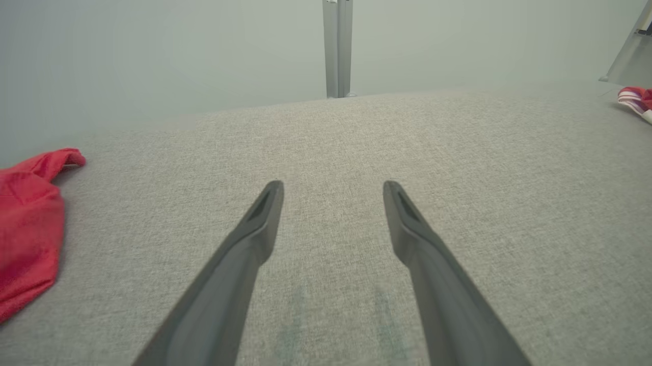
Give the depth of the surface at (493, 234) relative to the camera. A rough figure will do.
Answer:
roughly 17 cm
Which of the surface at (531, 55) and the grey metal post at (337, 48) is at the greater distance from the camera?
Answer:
the surface at (531, 55)
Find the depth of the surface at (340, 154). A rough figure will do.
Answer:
roughly 24 cm
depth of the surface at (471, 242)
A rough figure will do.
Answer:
roughly 16 cm
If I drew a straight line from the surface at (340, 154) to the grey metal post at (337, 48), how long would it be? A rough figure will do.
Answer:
roughly 49 cm
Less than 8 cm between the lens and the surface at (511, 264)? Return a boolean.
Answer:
false
